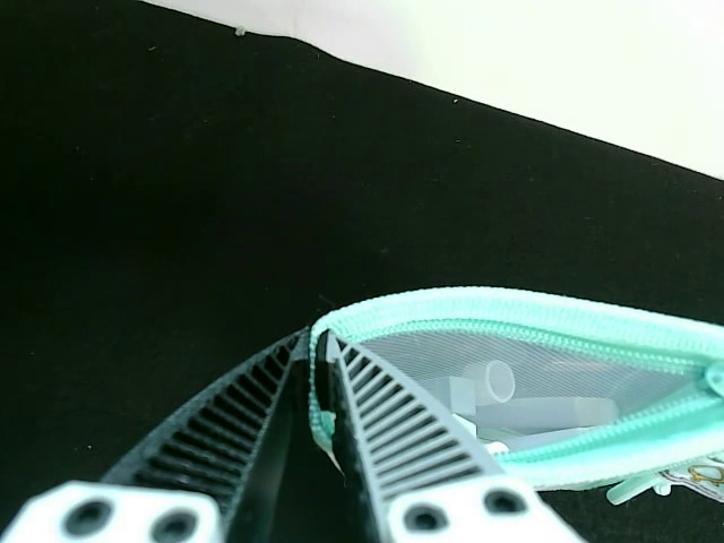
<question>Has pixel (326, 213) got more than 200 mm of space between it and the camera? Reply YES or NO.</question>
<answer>YES</answer>
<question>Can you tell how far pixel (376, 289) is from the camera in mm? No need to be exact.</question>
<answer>It's roughly 270 mm from the lens.</answer>
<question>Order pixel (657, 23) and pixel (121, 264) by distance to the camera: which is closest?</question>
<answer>Pixel (121, 264) is the nearer one.</answer>
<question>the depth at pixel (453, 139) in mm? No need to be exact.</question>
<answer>About 287 mm.</answer>
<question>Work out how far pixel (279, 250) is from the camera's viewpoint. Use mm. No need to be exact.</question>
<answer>Maybe 271 mm.</answer>
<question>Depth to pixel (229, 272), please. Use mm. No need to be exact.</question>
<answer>267 mm, roughly.</answer>
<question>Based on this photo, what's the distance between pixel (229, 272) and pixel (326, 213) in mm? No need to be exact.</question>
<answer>~60 mm</answer>
